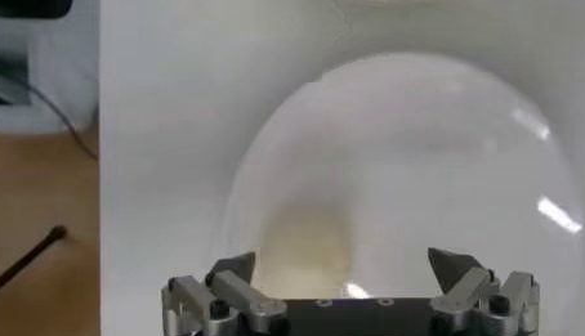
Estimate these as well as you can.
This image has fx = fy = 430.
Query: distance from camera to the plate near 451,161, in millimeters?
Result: approx. 370 mm
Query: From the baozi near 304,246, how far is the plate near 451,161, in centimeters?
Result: approx. 15.1 cm
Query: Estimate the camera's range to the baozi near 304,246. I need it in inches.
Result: approx. 14.5 in
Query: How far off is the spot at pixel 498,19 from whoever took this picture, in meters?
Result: approx. 0.373 m
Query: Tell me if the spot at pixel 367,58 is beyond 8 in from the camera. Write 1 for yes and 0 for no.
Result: 1
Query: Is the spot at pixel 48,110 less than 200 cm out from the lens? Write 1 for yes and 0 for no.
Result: 1
